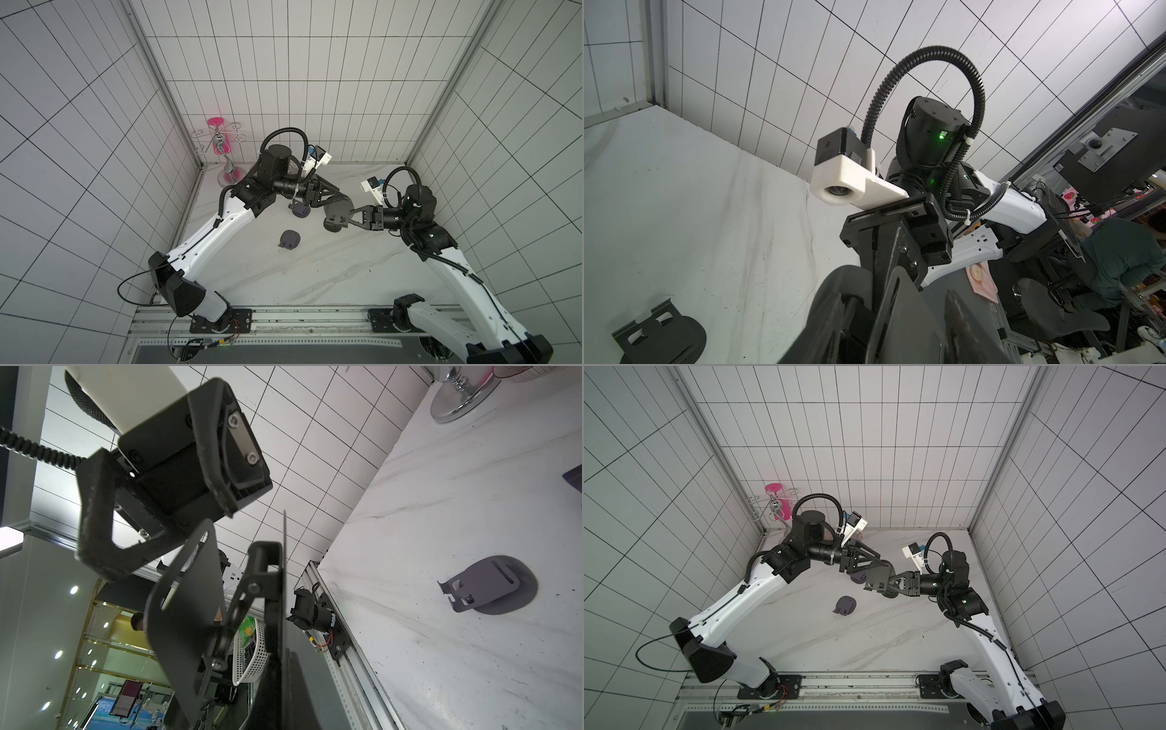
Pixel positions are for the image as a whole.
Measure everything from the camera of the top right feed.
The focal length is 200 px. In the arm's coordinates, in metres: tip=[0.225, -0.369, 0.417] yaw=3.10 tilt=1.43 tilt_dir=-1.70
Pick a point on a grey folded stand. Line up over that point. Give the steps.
Grey folded stand: pixel (663, 334)
Spot straight below the gripper: (860, 320)
Error right in the image ≈ -0.148 m
Error up in the image ≈ 0.072 m, ignoring height (the point only appears below the landing spot because of the viewpoint)
Image right, in the arm's axes = (cos(yaw), sin(yaw)) = (cos(3.10), sin(3.10)) = (-0.999, 0.042)
Image up, in the arm's axes = (-sin(yaw), cos(yaw)) = (-0.042, -0.999)
Move = error right · image right + error up · image up = -0.148 · (-0.999, 0.042) + 0.072 · (-0.042, -0.999) = (0.145, -0.078) m
Goal = tip + move = (0.225, -0.369) + (0.145, -0.078) = (0.370, -0.447) m
Length of the move = √(0.145² + (-0.078)²) = 0.165 m
Lined up already (within 0.02 m)? 0.165 ≥ 0.02, so no
